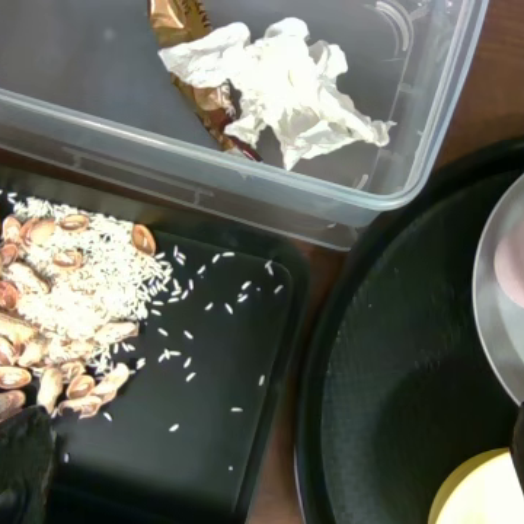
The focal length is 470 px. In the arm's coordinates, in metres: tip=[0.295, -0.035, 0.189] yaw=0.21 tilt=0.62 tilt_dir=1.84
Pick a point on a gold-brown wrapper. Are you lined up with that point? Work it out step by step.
Gold-brown wrapper: pixel (210, 102)
Going straight down, the gripper lands at: (299, 373)
Error right in the image ≈ -0.054 m
Error up in the image ≈ 0.160 m
Image right, in the arm's axes = (cos(yaw), sin(yaw)) = (cos(0.21), sin(0.21)) = (0.978, 0.208)
Image up, in the arm's axes = (-sin(yaw), cos(yaw)) = (-0.208, 0.978)
Move = error right · image right + error up · image up = -0.054 · (0.978, 0.208) + 0.160 · (-0.208, 0.978) = (-0.086, 0.145) m
Goal = tip + move = (0.295, -0.035) + (-0.086, 0.145) = (0.209, 0.110) m
Length of the move = √((-0.086)² + 0.145²) = 0.169 m
Lined up (within 0.02 m)? 0.169 ≥ 0.02, so no
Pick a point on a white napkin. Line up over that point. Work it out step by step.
White napkin: pixel (281, 72)
Going straight down, the gripper lands at: (299, 373)
Error right in the image ≈ -0.010 m
Error up in the image ≈ 0.169 m
Image right, in the arm's axes = (cos(yaw), sin(yaw)) = (cos(0.21), sin(0.21)) = (0.978, 0.208)
Image up, in the arm's axes = (-sin(yaw), cos(yaw)) = (-0.208, 0.978)
Move = error right · image right + error up · image up = -0.010 · (0.978, 0.208) + 0.169 · (-0.208, 0.978) = (-0.045, 0.163) m
Goal = tip + move = (0.295, -0.035) + (-0.045, 0.163) = (0.250, 0.128) m
Length of the move = √((-0.045)² + 0.163²) = 0.169 m
Lined up before the move (within 0.02 m)? 0.169 ≥ 0.02, so no
